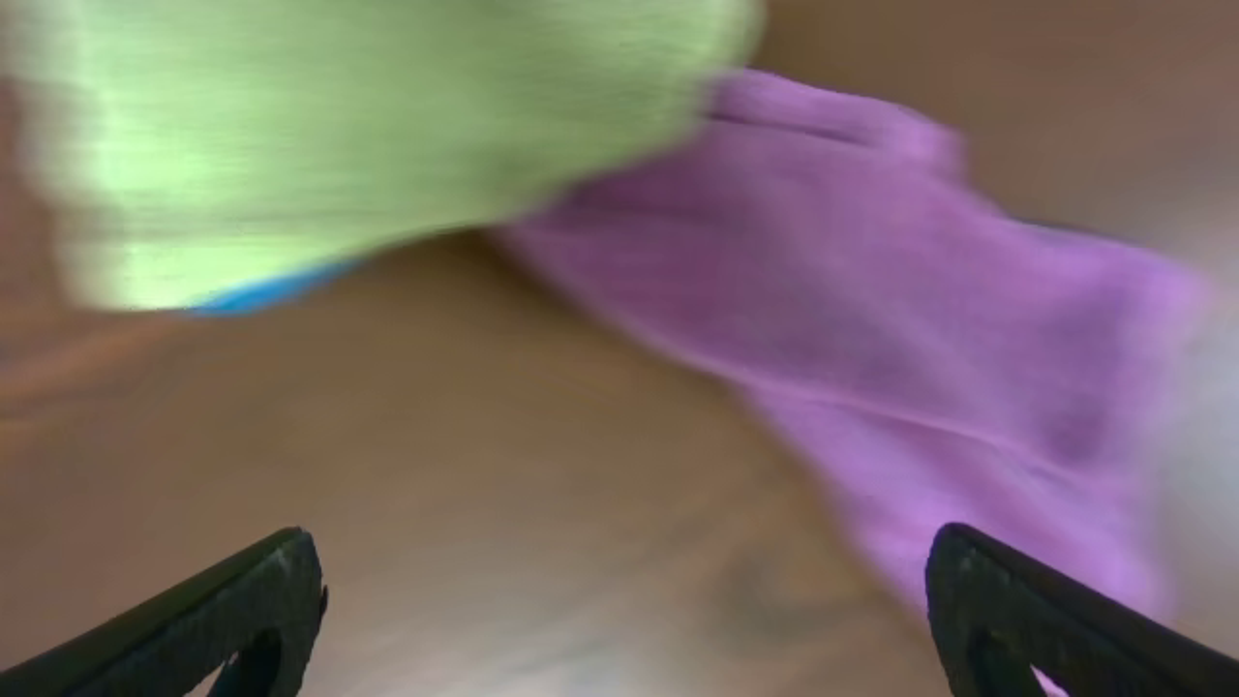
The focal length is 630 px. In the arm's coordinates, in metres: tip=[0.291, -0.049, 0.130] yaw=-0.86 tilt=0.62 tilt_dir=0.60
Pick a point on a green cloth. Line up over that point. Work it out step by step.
Green cloth: pixel (277, 134)
Spot straight below the gripper: (585, 509)
Gap right in the image ~ -0.107 m
Gap up in the image ~ 0.126 m
Image right, in the arm's axes = (cos(yaw), sin(yaw)) = (cos(-0.86), sin(-0.86)) = (0.652, -0.758)
Image up, in the arm's axes = (-sin(yaw), cos(yaw)) = (0.758, 0.652)
Move = gap right * image right + gap up * image up = -0.107 * (0.652, -0.758) + 0.126 * (0.758, 0.652) = (0.026, 0.163) m
Target = tip + move = (0.291, -0.049) + (0.026, 0.163) = (0.317, 0.114) m
Distance to move = sqrt(0.026**2 + 0.163**2) = 0.165 m
Lined up before moving (within 0.02 m)? 0.165 >= 0.02, so no
